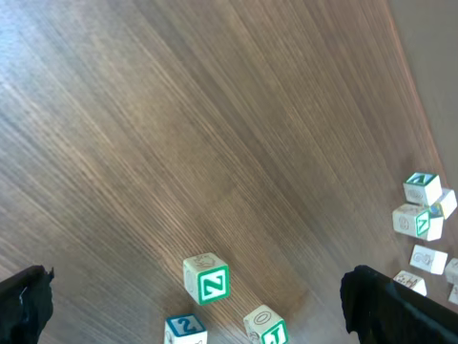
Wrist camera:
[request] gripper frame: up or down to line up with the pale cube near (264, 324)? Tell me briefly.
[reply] You'd move down.
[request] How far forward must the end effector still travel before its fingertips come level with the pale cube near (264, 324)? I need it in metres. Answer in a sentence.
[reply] The gripper's remaining advance to be level with the pale cube near (264, 324) is 0.135 m.
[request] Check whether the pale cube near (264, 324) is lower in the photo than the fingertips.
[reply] Yes.
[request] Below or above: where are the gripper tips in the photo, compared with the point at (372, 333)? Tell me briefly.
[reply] The gripper tips appear above the point at (372, 333) in the photo.
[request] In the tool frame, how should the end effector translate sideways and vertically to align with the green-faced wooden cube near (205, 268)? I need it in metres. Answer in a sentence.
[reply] Move the gripper 0.002 m to the right and 0.113 m down.
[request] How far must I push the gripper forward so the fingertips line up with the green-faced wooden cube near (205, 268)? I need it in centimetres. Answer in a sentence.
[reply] Along where the gripper points, the separation between its tips and the green-faced wooden cube near (205, 268) is 12.7 cm.
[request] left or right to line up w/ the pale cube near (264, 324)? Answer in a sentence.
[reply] Relative to the gripper, the pale cube near (264, 324) is on the right.
